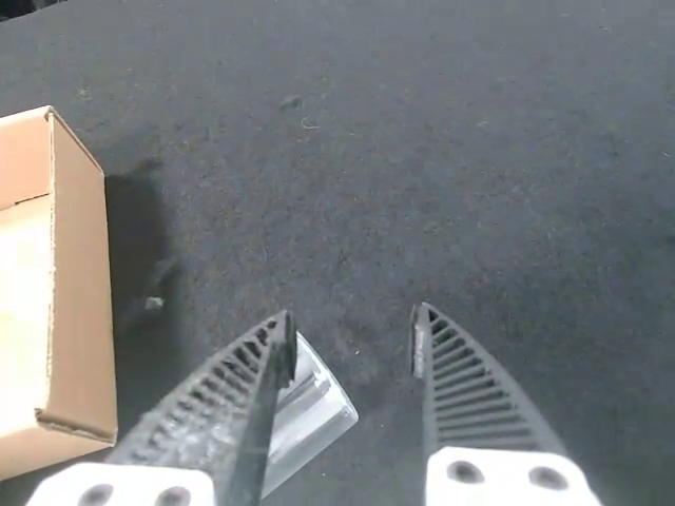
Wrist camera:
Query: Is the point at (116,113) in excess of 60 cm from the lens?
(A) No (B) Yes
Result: A
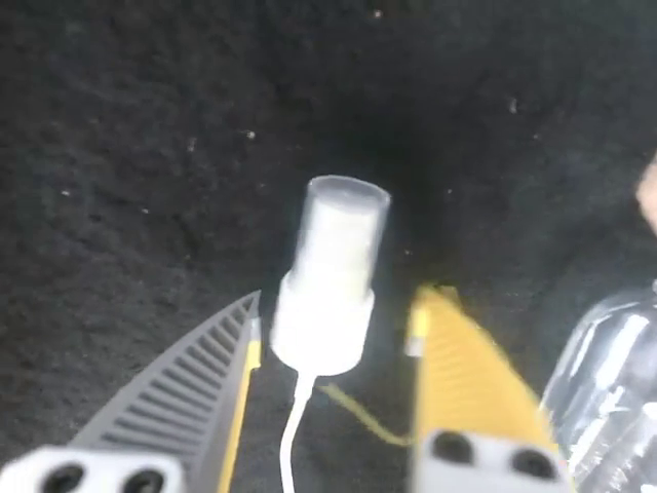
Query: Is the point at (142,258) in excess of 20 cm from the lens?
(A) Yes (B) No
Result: B
